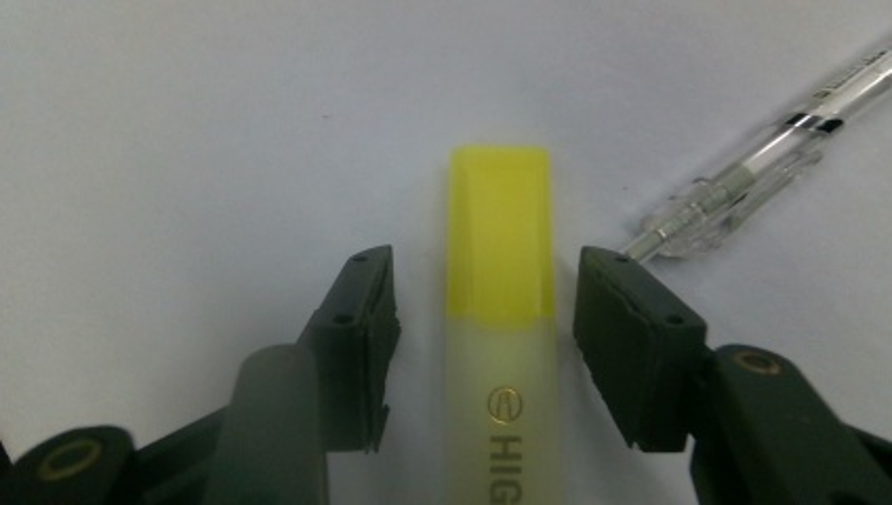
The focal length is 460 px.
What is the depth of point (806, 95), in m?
0.122
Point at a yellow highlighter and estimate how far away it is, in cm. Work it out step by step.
Position in the image: (503, 405)
Edge pixels: (449, 327), (552, 323)
Size in pixels = √((552 − 449)² + (327 − 323)²) = 103 px
Real size ≈ 2.2 cm
Distance from the camera = focal length × real size ÷ size in pixels = 460 × 2.2 ÷ 103 = 9.8 cm
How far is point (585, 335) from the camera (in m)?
0.091
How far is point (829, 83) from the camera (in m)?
0.121
